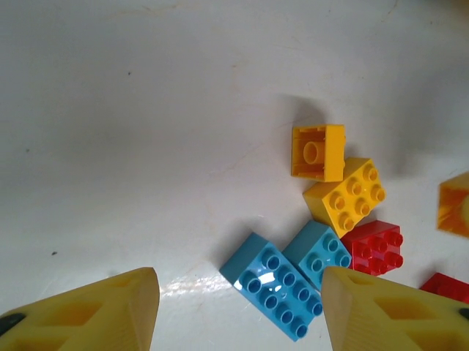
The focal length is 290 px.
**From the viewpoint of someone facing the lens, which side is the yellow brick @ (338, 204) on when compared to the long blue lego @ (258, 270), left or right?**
Left.

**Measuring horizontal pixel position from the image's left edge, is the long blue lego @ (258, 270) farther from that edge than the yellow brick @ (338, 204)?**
No.

